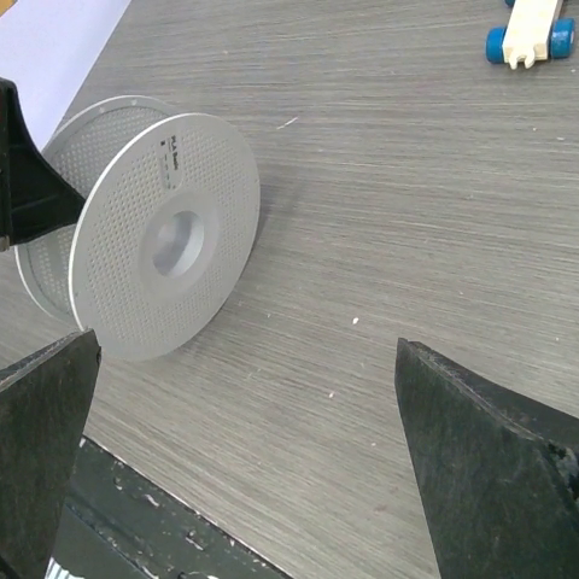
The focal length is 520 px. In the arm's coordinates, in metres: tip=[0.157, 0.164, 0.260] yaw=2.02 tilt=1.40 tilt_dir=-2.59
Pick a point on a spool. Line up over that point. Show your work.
Spool: at (132, 274)
Where the gripper would land: (445, 471)
Error right in the picture ~ -0.159 m
Error up in the picture ~ 0.126 m
Picture right, in the arm's axes = (cos(yaw), sin(yaw)) = (cos(2.02), sin(2.02)) = (-0.434, 0.901)
Picture up, in the arm's axes = (-sin(yaw), cos(yaw)) = (-0.901, -0.434)
Move = error right * picture right + error up * picture up = -0.159 * (-0.434, 0.901) + 0.126 * (-0.901, -0.434) = (-0.045, -0.198) m
Goal = tip + move = (0.157, 0.164) + (-0.045, -0.198) = (0.112, -0.034) m
Length of the move = sqrt((-0.045)**2 + (-0.198)**2) = 0.203 m
Already lined up (within 0.02 m)? 0.203 >= 0.02, so no
